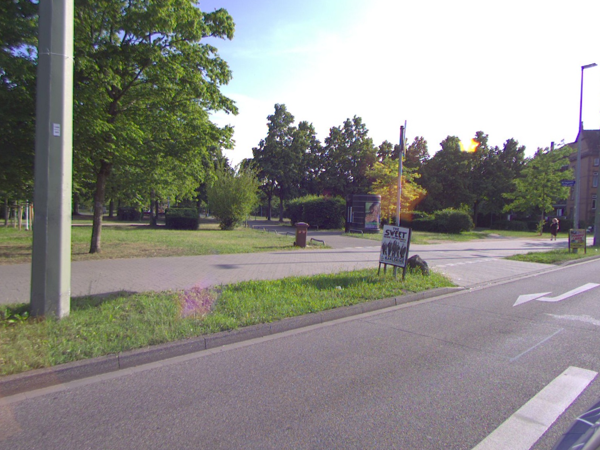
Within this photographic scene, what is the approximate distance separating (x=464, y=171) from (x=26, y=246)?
54722mm

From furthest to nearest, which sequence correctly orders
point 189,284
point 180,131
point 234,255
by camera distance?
1. point 180,131
2. point 234,255
3. point 189,284

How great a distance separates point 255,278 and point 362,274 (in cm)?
258

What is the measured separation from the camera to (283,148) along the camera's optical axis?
149ft

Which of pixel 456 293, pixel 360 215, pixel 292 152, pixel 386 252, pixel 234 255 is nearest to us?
pixel 456 293

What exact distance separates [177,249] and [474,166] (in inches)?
2425

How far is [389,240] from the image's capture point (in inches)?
368

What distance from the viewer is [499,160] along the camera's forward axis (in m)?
56.0

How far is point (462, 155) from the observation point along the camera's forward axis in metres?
57.9

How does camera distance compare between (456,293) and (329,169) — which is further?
(329,169)

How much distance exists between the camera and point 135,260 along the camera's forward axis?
369 inches

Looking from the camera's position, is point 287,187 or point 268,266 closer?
point 268,266

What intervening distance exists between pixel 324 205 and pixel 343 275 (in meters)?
23.4

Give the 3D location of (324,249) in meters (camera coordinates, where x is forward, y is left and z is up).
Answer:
(14.29, -0.87, -0.85)

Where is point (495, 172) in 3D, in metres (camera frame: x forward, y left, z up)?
(56.86, -26.56, 6.88)

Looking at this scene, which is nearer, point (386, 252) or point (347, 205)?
point (386, 252)

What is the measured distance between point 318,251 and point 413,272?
14.1ft

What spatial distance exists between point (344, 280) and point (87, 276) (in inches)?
197

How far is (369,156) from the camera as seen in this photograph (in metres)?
50.0

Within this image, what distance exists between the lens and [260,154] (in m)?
48.1

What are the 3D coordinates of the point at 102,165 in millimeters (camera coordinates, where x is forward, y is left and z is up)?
(10750, 5523, 1602)

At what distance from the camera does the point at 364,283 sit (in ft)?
26.8

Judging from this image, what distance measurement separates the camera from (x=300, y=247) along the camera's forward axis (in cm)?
1487
